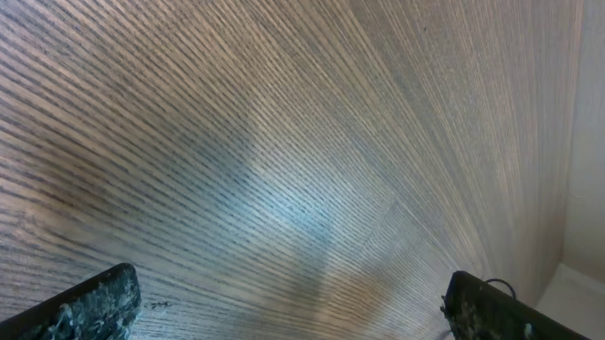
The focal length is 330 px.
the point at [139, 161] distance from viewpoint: 4.1 inches
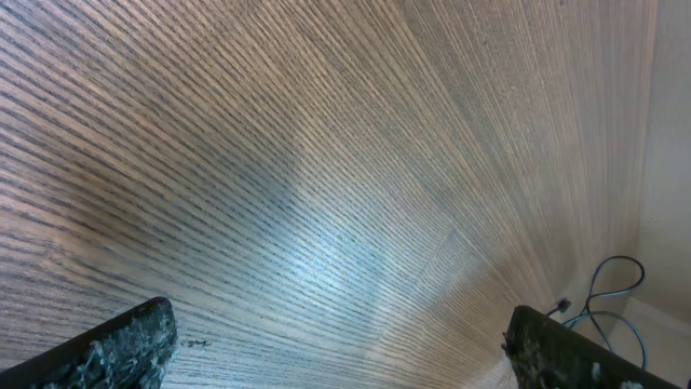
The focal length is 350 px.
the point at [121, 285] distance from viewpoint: 4.1 inches
